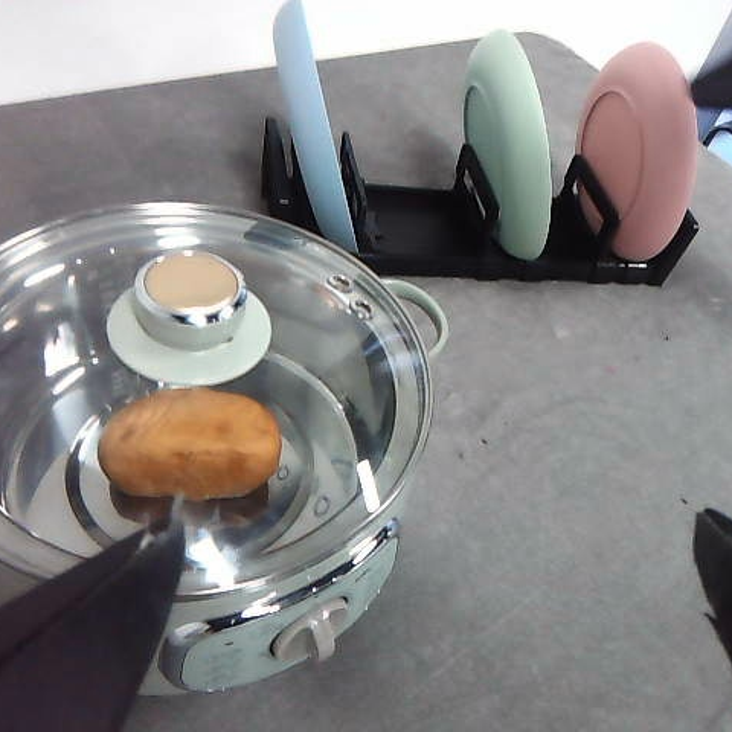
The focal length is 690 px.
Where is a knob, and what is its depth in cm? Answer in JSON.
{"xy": [308, 636], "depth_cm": 32.3}
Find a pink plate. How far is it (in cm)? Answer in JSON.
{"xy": [636, 130], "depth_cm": 61.1}
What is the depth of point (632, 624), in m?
0.47
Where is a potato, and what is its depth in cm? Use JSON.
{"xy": [200, 443], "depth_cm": 36.5}
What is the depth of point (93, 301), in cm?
39.2
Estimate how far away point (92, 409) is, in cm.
41.9
